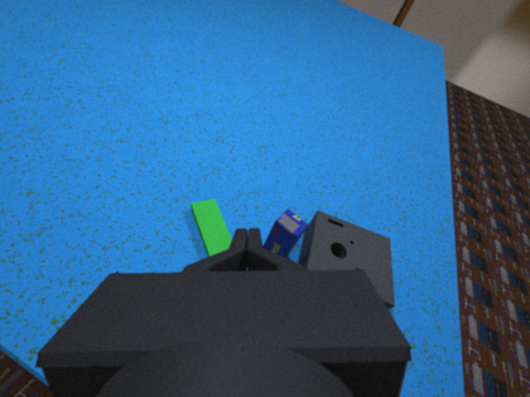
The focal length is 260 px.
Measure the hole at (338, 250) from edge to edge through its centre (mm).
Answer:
15
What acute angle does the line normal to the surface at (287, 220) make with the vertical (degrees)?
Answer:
0
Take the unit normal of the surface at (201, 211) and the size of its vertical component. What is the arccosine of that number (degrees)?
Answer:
0
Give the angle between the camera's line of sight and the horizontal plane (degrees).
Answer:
47
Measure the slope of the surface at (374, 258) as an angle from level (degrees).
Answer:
0
